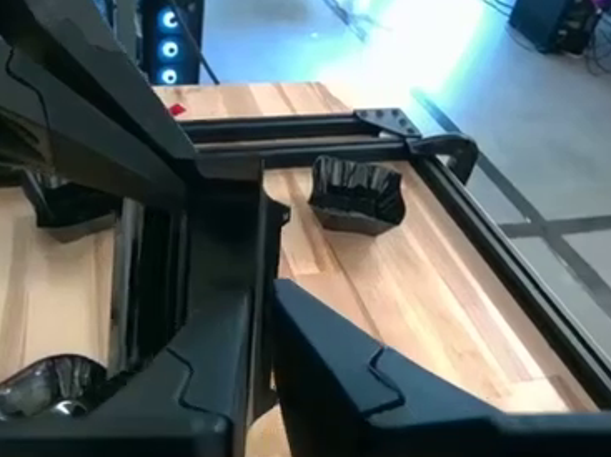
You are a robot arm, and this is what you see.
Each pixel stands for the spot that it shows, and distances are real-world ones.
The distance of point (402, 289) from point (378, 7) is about 134 inches.
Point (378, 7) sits 139 inches from the camera.
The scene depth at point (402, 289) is 19 inches.
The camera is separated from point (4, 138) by 5 inches.
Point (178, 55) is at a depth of 82 inches.
